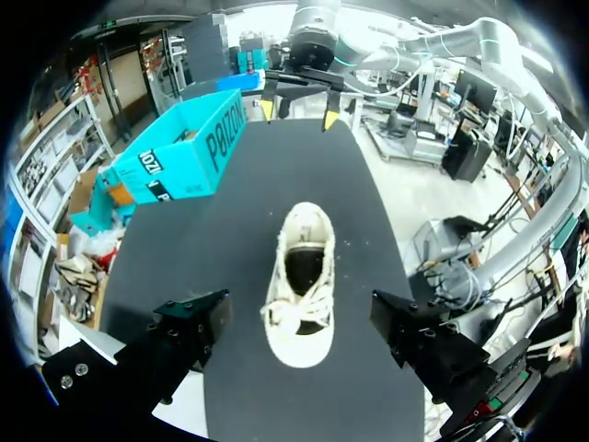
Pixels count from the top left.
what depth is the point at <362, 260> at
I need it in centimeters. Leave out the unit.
33.7
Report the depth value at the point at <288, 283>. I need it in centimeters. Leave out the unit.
24.1
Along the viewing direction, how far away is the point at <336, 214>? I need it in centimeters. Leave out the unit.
39.9
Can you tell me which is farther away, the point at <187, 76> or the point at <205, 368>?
point at <187, 76>
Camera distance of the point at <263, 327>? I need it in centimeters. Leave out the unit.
27.1
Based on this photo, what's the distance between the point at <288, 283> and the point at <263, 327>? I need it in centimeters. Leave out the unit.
9.9
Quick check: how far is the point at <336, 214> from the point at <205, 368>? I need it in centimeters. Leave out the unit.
38.2
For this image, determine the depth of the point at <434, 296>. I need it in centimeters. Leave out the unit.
84.4
